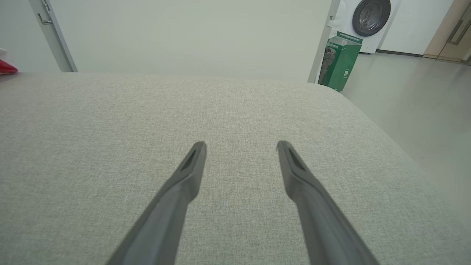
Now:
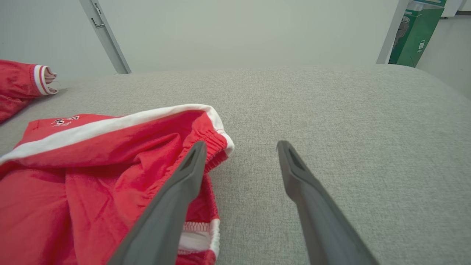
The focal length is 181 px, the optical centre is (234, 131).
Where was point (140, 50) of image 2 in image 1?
[90, 51]
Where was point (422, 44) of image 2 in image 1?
[346, 72]
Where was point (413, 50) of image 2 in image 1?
[340, 76]
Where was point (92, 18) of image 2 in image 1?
[38, 13]
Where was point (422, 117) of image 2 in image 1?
[320, 118]
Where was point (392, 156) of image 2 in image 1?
[292, 142]
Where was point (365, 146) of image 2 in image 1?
[275, 135]
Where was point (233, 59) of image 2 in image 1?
[187, 69]
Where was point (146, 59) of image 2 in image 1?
[97, 61]
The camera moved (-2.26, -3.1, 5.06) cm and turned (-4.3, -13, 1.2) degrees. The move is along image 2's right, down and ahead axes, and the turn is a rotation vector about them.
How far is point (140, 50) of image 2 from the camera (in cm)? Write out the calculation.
Same point in image 1: (90, 51)
Lens distortion: small
With the camera's turn undone = (90, 51) rotated by (4.3, 13, -1.2) degrees = (143, 49)
Parallax in x = 143 - 140 = 3 px, too small to triangulate
Depth ≈ 67.1 cm
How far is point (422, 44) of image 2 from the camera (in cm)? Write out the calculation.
Same point in image 1: (346, 72)
Lens distortion: too large to triangulate
Depth ≈ 91.6 cm
